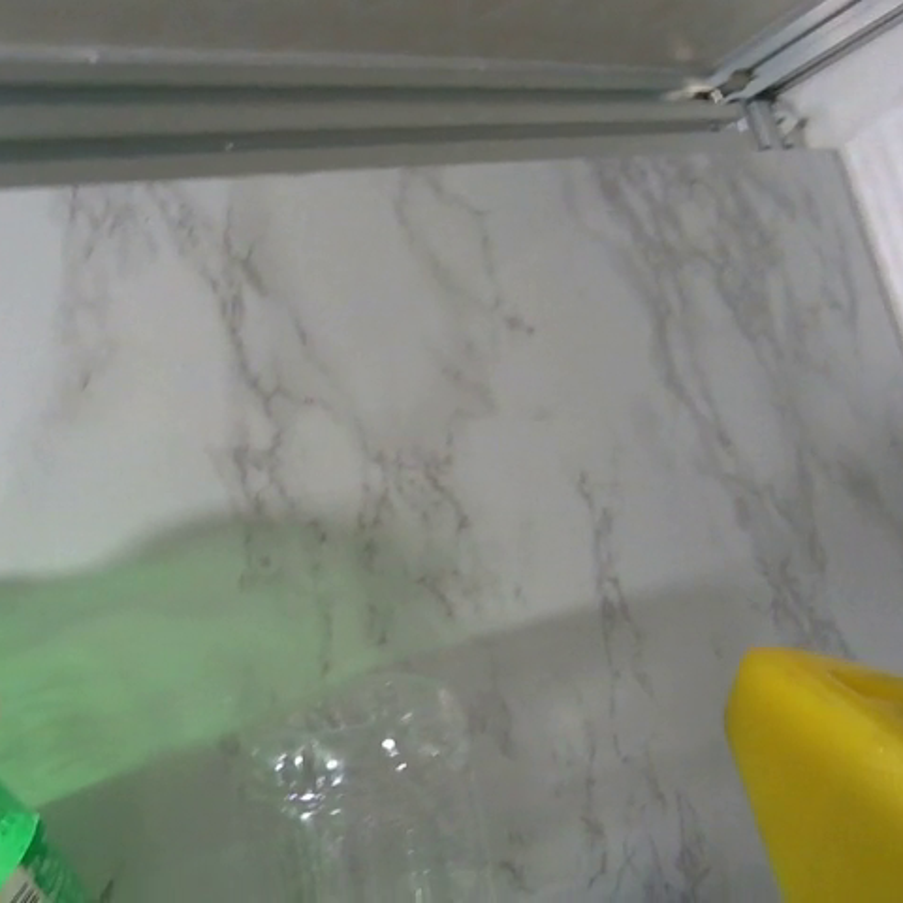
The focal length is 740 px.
* **the green bottle at column 2, row 860 z-depth (centimetres):** 16
* **Hand cam up/down from the tool axis for the green bottle at column 2, row 860:** down
* **sideways offset of the green bottle at column 2, row 860 from fingertips (centimetres; use signs: + is left):** 8
